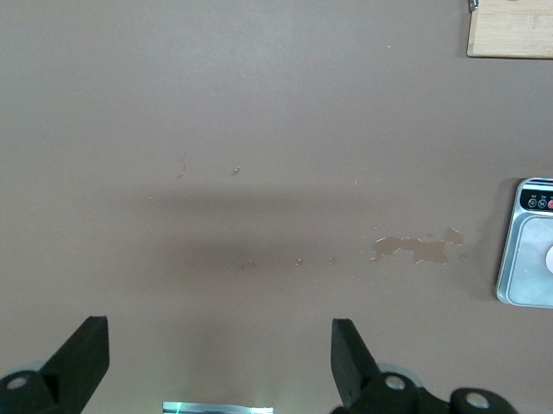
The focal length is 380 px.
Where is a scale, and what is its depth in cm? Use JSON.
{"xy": [526, 284], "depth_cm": 57.1}
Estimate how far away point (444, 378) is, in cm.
64.7
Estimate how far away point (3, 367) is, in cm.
66.4
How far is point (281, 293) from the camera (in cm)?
62.2
